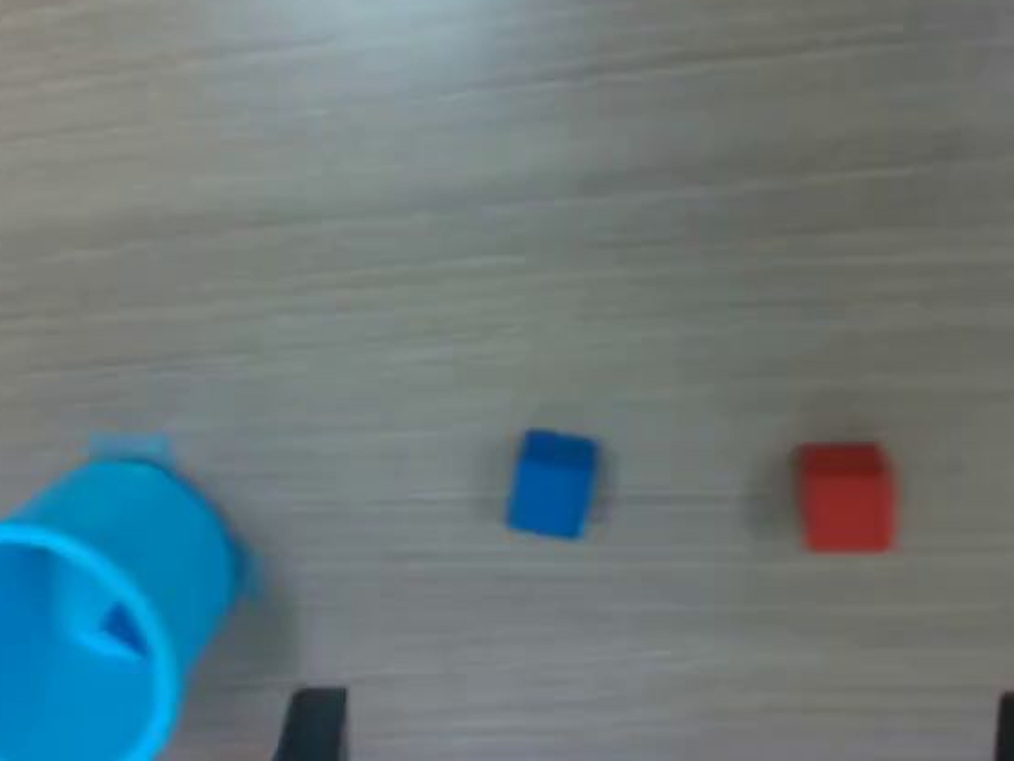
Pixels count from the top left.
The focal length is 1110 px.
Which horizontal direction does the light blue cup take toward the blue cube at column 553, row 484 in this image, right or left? right
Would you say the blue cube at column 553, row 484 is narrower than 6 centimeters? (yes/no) yes
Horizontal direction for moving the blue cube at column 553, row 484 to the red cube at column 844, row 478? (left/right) right
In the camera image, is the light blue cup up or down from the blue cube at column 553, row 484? down
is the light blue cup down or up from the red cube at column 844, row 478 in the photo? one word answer down
